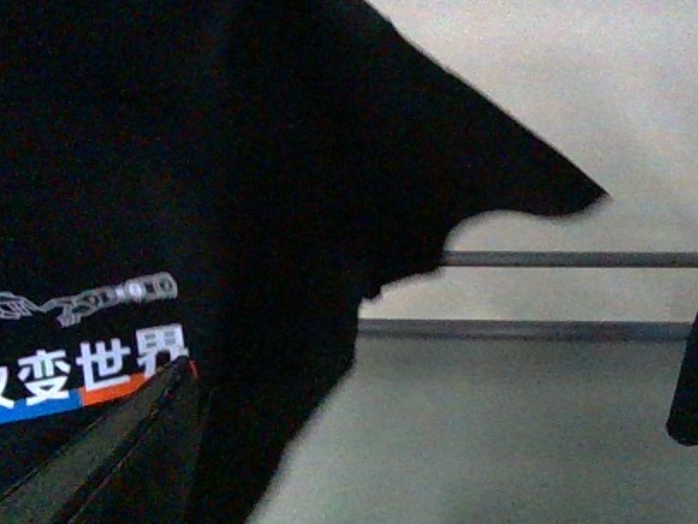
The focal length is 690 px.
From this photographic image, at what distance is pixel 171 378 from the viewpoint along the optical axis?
0.10 meters

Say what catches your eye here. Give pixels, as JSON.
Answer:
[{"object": "chain graphic", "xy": [31, 306]}]

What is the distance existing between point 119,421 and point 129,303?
0.29 m

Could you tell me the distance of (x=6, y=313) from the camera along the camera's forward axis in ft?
1.17

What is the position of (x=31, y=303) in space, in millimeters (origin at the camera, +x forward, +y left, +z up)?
(360, 158, -20)

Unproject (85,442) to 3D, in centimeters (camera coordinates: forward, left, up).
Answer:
(8.5, 3.1, -2.1)

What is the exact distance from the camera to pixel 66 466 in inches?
3.16

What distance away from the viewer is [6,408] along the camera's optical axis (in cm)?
35.9

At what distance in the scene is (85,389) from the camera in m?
0.36

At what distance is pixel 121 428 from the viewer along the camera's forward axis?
86 millimetres

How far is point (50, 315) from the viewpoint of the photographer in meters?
0.36

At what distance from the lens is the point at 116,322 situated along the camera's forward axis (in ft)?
1.20

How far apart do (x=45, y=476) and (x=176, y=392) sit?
2.0 cm
